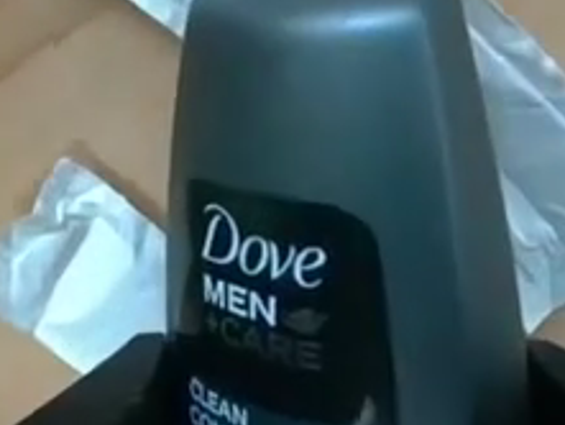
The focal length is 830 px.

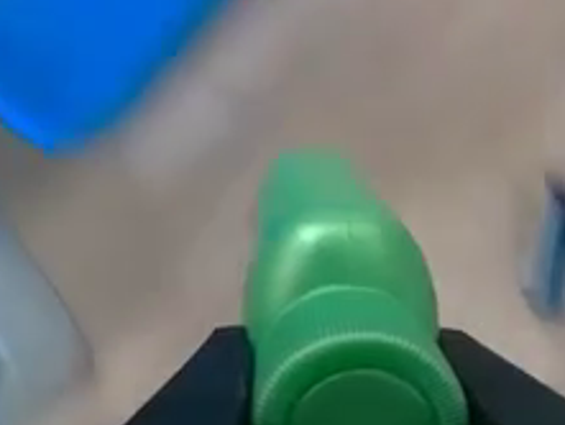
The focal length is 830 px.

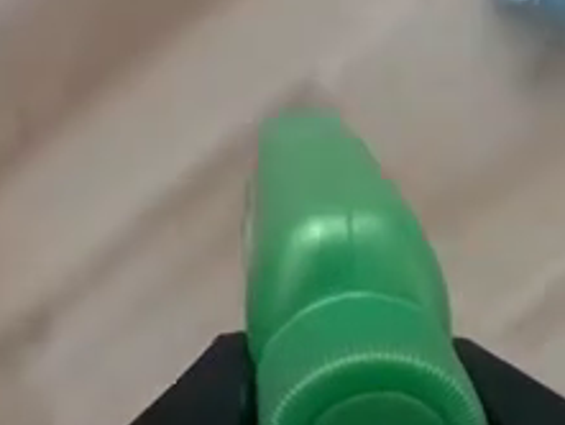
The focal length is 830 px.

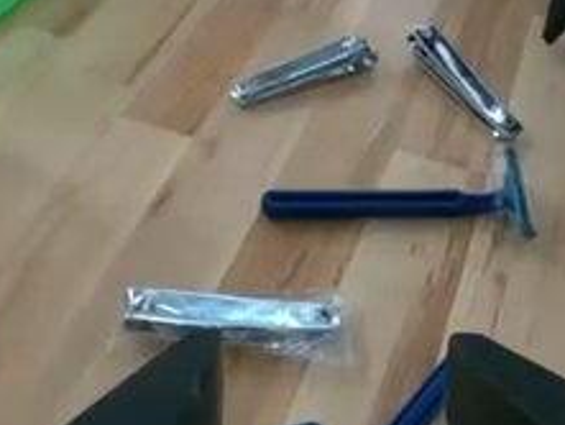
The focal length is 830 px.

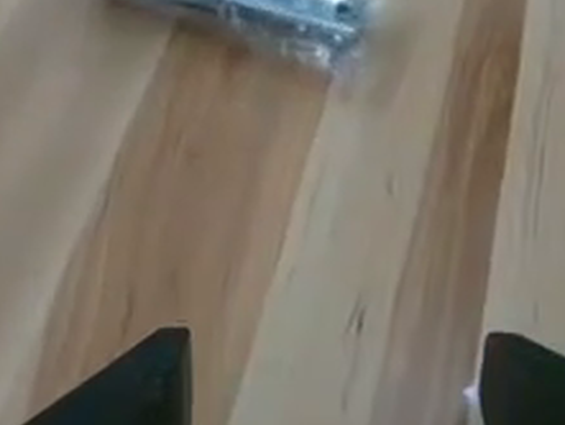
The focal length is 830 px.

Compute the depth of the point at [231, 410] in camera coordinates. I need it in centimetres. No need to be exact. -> roughly 16 cm
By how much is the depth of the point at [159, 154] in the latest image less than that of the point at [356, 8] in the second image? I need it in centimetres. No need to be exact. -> 9 cm
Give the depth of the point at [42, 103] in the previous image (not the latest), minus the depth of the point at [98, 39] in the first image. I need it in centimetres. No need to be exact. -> 30 cm
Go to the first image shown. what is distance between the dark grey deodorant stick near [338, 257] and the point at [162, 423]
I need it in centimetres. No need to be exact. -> roughly 3 cm
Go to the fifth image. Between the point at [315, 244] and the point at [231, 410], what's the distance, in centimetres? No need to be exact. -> roughly 4 cm
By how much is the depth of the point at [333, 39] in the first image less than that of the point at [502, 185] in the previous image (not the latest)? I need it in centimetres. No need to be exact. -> 30 cm
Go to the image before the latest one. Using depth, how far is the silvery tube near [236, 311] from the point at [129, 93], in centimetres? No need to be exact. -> roughly 15 cm
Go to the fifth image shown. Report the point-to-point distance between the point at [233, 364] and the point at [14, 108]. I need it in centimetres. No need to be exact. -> roughly 9 cm
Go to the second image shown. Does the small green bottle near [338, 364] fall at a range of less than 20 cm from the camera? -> yes
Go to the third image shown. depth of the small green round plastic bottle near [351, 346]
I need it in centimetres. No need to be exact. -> roughly 8 cm
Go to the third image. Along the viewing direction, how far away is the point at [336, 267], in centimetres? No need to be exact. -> roughly 9 cm
